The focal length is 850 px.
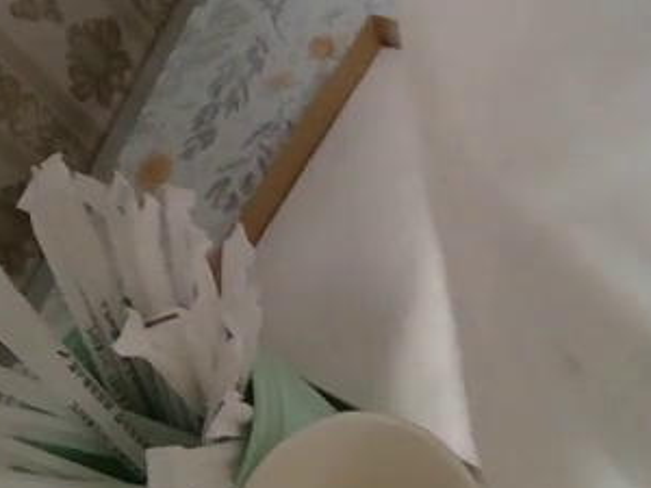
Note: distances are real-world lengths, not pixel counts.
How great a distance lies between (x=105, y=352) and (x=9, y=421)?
1.67 inches

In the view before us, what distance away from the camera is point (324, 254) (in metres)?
0.45

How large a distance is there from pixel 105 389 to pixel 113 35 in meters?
0.36

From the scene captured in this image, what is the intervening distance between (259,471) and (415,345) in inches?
5.79

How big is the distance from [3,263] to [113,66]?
169mm

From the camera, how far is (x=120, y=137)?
0.61 meters

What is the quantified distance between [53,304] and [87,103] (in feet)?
0.51

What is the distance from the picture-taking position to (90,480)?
0.32m

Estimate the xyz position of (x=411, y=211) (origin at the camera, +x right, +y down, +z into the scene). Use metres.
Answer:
(0.045, -0.017, 0.444)

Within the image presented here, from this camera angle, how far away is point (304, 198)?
0.47 metres

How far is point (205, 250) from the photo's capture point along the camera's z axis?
0.844ft

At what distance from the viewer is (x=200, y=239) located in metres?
0.26

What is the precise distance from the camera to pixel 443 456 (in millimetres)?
264

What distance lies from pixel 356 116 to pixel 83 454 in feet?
0.80

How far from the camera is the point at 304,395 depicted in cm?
33.5

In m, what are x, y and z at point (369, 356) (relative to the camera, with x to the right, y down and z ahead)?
(0.022, 0.055, 0.415)

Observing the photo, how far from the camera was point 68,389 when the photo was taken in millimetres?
323

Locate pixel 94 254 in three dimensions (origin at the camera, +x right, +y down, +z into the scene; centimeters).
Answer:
(-8.3, 0.4, 30.6)
